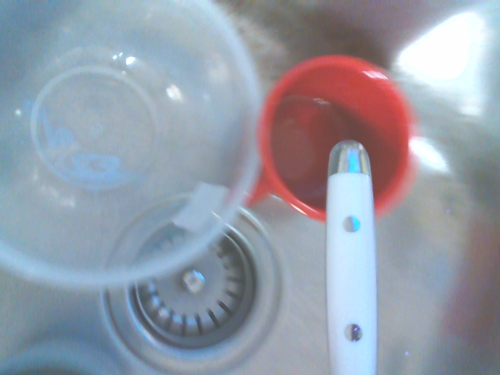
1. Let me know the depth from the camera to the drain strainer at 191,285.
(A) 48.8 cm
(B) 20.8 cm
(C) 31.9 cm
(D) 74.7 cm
C
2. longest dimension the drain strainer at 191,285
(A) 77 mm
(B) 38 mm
A
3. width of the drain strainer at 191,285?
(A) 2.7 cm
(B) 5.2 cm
B
